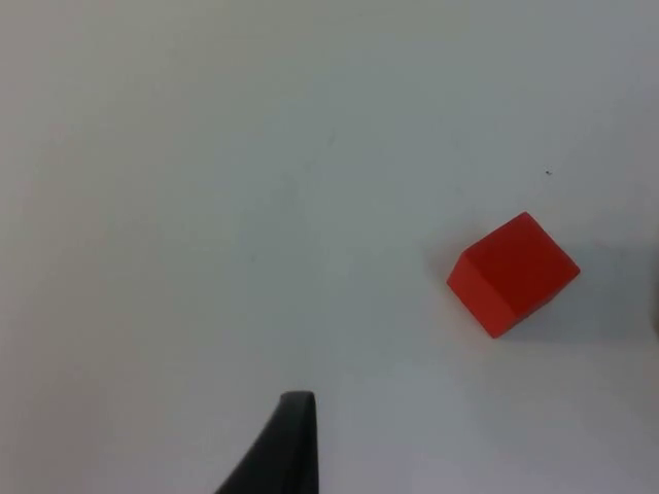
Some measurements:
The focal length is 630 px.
<question>Does the red cube fit in 9.9 cm of space side to side?</question>
<answer>yes</answer>
<question>For this image, determine the depth of the red cube. Measure in centimeters. Answer in a sentence.</question>
<answer>The camera is separated from the red cube by 36.0 cm.</answer>
